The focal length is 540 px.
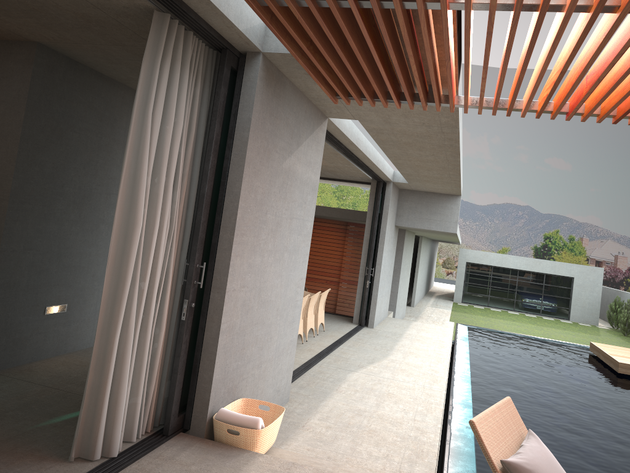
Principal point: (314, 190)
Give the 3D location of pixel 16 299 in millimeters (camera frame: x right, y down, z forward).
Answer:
(-2723, 987, 4967)

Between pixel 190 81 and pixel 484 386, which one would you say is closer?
pixel 190 81

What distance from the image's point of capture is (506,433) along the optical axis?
2.94 metres

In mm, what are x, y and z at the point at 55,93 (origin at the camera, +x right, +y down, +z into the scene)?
(-2452, -913, 5129)

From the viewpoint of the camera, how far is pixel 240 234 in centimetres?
427

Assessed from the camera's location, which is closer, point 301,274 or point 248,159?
point 248,159

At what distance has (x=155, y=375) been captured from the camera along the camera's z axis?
12.9 ft

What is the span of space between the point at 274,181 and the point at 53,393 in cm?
254

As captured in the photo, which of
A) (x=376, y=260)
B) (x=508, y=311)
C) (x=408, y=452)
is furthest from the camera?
(x=508, y=311)

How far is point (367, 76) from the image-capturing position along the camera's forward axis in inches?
152

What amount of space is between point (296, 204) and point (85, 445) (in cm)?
290

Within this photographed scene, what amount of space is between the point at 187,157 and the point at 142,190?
610 millimetres

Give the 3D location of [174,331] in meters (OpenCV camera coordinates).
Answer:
(-1.08, 1.07, 4.17)

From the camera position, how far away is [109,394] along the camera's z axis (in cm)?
354

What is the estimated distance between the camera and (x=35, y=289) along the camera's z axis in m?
5.18

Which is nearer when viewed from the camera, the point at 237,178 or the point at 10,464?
the point at 10,464

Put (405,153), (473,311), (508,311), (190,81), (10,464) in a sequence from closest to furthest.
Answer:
(10,464)
(190,81)
(405,153)
(473,311)
(508,311)

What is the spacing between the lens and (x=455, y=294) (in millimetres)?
27972

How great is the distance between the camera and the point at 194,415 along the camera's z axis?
13.4 feet

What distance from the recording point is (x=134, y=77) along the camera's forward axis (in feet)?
18.8

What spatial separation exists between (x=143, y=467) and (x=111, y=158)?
11.5ft

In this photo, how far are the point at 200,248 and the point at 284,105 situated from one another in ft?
5.12

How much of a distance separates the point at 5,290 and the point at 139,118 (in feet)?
7.94
